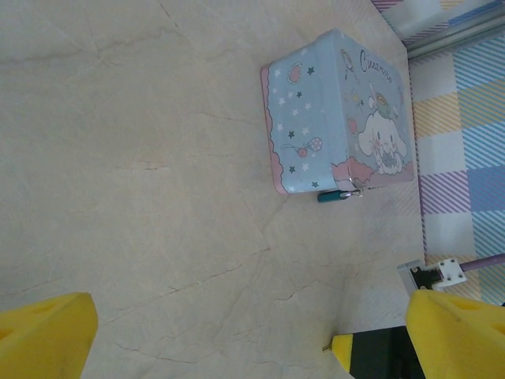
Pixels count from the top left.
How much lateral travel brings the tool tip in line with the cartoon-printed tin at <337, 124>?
68 mm right
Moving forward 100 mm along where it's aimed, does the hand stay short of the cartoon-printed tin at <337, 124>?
yes
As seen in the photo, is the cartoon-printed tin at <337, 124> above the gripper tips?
yes
